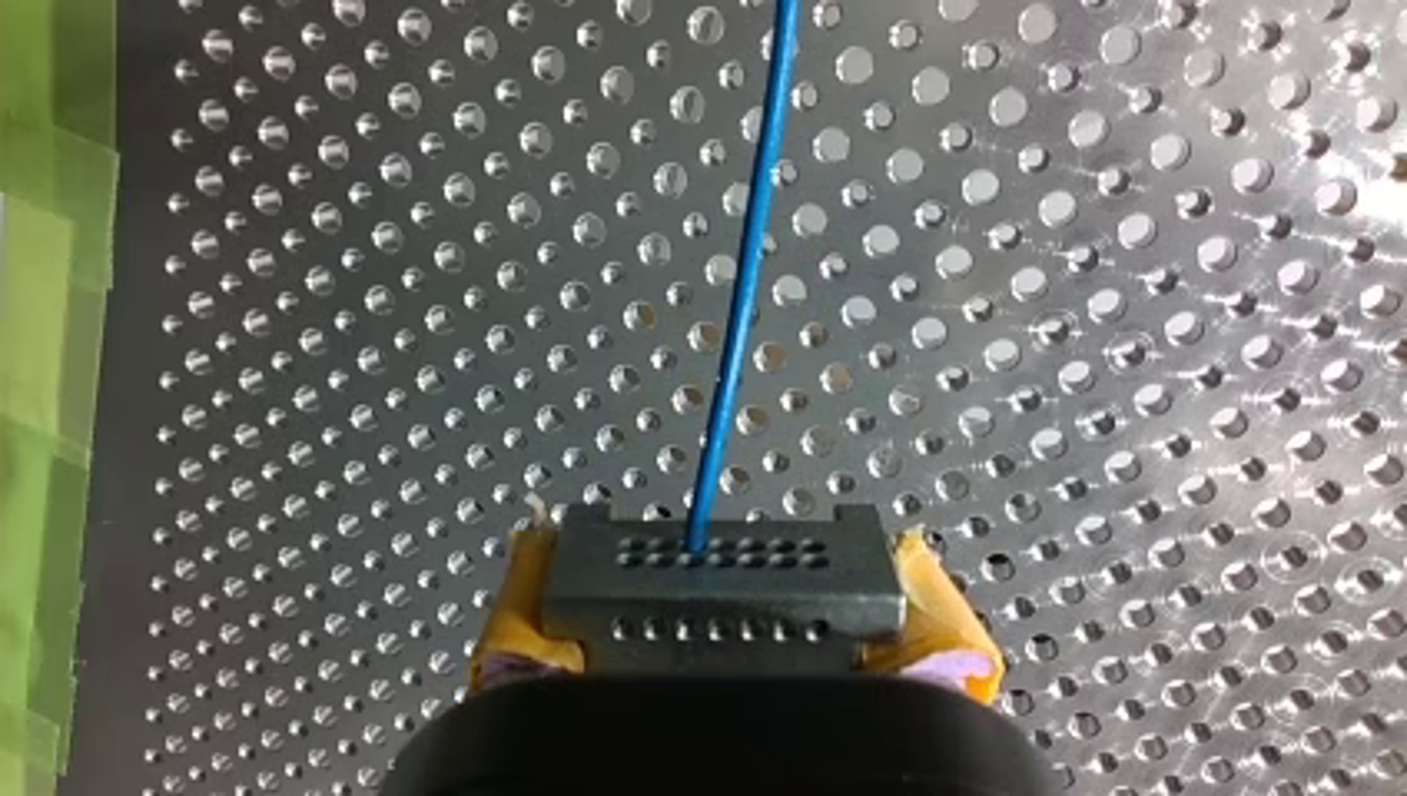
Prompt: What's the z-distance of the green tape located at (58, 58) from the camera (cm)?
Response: 30.4 centimeters.

